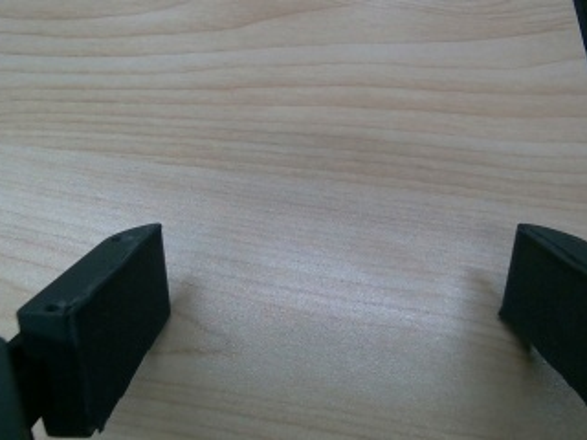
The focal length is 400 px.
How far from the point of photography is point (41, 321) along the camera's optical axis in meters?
0.060

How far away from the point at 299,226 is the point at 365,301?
0.092 feet

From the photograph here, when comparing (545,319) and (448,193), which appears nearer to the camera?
(545,319)

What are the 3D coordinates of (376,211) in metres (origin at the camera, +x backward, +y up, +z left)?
(-0.116, 0.002, -0.024)

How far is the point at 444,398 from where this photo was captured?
0.093 meters

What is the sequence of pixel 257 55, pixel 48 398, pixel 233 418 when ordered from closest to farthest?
pixel 48 398 < pixel 233 418 < pixel 257 55

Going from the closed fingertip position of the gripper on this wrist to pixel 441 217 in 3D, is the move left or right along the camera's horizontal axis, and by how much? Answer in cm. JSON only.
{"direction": "right", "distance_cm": 3.1}

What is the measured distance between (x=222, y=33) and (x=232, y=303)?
0.105 meters

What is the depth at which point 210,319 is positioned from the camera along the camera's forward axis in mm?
103

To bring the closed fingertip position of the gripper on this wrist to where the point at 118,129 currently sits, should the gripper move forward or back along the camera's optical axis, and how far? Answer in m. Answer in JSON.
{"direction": "forward", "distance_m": 0.019}

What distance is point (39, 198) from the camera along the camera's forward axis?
0.392 ft

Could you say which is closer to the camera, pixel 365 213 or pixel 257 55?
pixel 365 213

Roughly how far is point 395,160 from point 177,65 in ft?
0.281

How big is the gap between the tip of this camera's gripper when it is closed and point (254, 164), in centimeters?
3.7

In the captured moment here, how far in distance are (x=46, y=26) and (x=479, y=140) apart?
16.6 centimetres

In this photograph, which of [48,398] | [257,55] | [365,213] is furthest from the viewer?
[257,55]

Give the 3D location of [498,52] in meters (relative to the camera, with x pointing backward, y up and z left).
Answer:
(-0.146, 0.063, -0.076)

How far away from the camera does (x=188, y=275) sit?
0.354 ft

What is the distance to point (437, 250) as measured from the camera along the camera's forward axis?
11.0cm

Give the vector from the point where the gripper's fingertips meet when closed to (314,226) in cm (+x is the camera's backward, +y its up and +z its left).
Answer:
(-0.2, 0.7, 0.6)

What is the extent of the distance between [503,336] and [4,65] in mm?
186

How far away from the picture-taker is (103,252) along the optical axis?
0.254 feet

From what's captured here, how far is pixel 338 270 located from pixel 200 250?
38mm

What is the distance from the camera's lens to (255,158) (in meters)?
0.125

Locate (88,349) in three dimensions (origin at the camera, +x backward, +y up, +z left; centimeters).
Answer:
(-6.4, -2.1, 3.2)

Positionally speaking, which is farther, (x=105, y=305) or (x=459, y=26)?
(x=459, y=26)

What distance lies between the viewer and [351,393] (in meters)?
0.094
